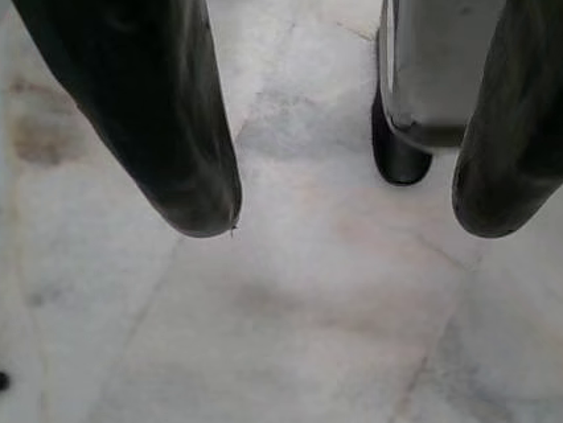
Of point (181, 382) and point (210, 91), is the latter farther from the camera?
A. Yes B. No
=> B
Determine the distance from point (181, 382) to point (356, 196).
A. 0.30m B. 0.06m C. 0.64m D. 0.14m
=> A
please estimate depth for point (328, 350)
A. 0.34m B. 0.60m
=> B
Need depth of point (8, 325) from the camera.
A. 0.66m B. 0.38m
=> A
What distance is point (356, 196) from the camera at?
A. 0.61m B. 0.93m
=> A
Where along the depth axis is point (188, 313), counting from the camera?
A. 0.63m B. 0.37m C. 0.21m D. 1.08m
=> A
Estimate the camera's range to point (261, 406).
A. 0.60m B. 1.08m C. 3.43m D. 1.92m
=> A
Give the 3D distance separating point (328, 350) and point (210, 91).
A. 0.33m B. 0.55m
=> B
